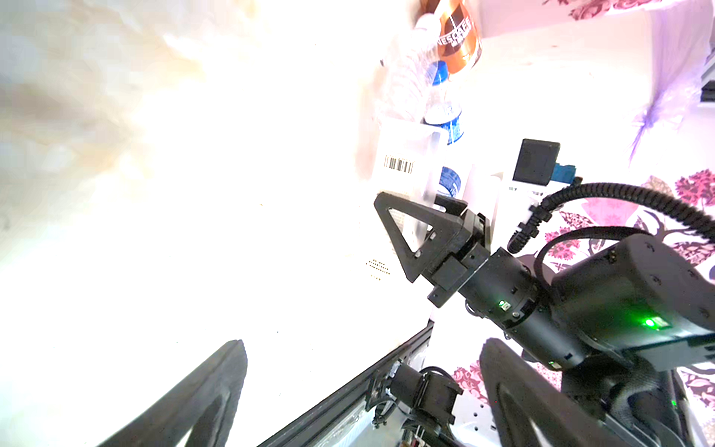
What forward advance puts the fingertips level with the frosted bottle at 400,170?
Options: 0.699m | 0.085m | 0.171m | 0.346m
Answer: 0.171m
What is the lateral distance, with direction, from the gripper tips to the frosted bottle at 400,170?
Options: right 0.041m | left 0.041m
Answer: right 0.041m
